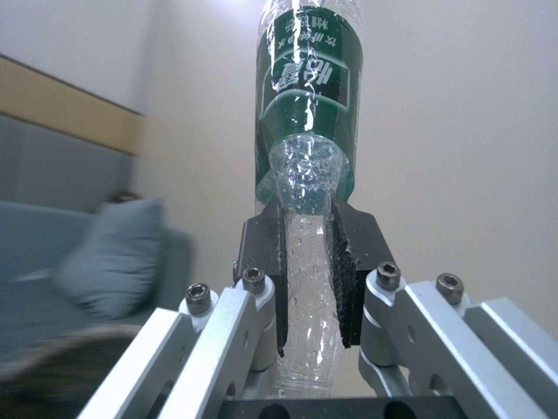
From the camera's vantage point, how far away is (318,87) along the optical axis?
131 mm

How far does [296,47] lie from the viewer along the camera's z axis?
13.6 cm

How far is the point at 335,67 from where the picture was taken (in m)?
0.13

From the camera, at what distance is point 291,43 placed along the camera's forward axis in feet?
0.45

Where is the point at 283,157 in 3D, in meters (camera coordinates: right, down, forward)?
(0.002, -0.019, 0.128)

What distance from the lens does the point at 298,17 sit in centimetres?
13.6

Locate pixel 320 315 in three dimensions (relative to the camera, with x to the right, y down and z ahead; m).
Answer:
(0.016, 0.031, 0.116)

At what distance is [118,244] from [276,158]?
40.88 inches

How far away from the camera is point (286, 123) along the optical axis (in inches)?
5.19

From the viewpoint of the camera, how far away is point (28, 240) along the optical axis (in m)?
1.24

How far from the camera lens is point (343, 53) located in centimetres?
13.7

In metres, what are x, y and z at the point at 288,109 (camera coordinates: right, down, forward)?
(0.004, -0.036, 0.133)

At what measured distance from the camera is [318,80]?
0.13m
